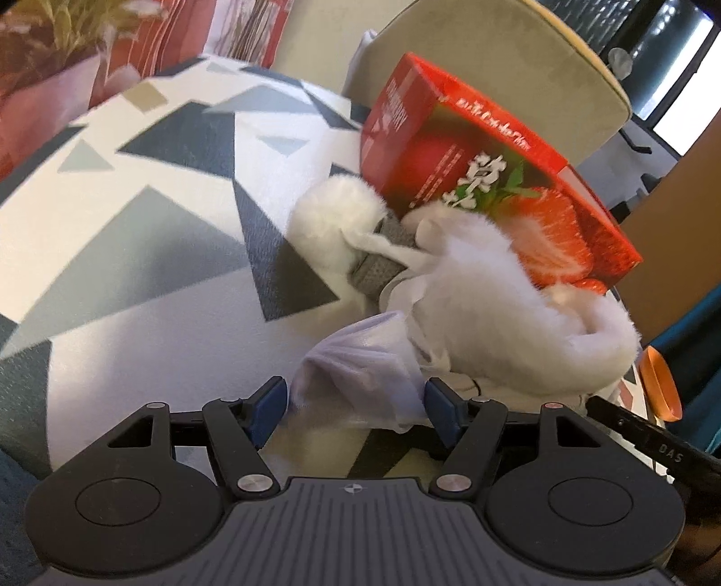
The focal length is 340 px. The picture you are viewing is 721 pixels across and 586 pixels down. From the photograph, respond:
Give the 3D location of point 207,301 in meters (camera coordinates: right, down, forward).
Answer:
(-0.085, -0.002, 0.183)

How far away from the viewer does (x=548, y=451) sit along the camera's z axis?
64 mm

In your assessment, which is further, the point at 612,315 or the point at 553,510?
the point at 612,315

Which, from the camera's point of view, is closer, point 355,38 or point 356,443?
point 356,443

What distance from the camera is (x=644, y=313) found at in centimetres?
57.1

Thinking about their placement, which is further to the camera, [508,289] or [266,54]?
[266,54]

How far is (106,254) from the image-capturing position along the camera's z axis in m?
0.165

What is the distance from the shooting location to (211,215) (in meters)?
0.220

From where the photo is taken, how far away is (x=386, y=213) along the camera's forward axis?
0.755 ft

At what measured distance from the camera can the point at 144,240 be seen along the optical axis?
0.184m

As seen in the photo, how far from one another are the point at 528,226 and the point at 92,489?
12.86 inches

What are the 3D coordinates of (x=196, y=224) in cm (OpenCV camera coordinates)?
(-10.8, -5.5, 21.0)

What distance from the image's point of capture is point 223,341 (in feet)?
0.569

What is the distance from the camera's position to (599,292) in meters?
0.331

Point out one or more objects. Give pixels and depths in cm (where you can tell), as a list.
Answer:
- wooden panel (671, 252)
- red strawberry box (472, 180): 24.2 cm
- patterned tablecloth (135, 252): 17.6 cm

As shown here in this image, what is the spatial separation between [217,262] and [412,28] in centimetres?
48.6

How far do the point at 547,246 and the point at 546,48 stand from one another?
342mm

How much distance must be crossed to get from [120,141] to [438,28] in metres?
0.460
